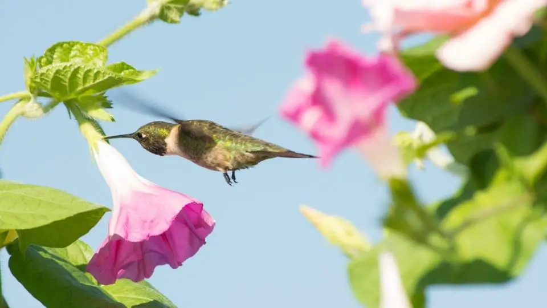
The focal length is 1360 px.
Input: Tell me how far into the scene the hummingbird sits, measured from the camera.
Output: 0.601 metres
Input: I'd like the distance from the camera to the serrated green leaf near <81, 80>.
Output: 0.507 metres
Input: How much is the distance from the serrated green leaf near <81, 80> to the pink flower near <145, 224>?
Output: 0.061 metres
